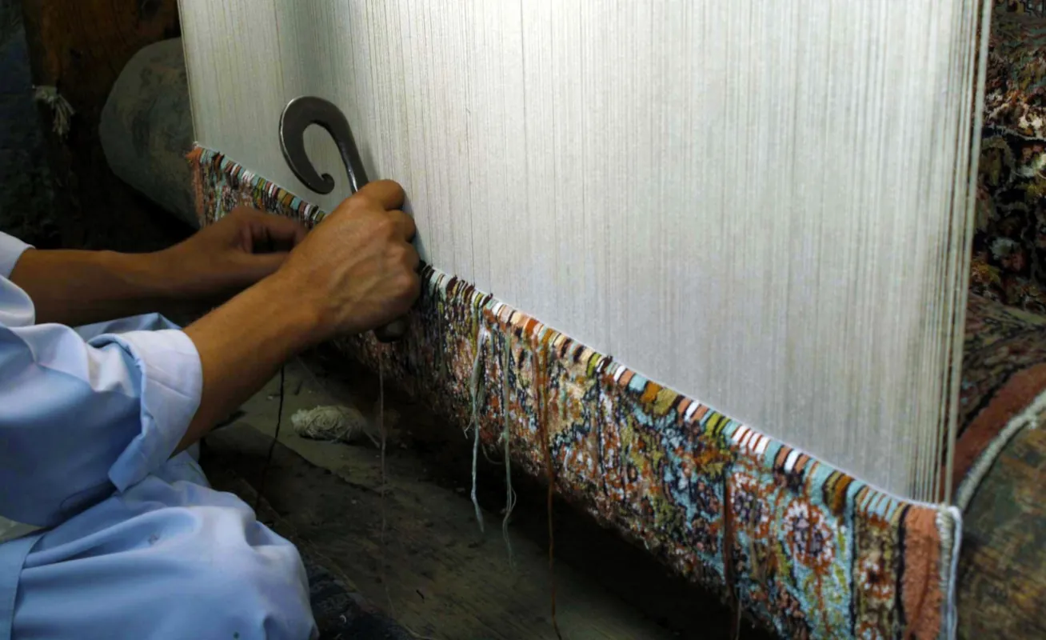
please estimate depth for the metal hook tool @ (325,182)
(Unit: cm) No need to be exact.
The depth is 116 cm.
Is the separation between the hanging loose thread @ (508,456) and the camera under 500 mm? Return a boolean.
false
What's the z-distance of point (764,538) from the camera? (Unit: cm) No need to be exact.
I'd say 91 cm.
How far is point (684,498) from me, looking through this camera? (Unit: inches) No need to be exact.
Estimated at 38 in.
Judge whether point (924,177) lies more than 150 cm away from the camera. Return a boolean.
false
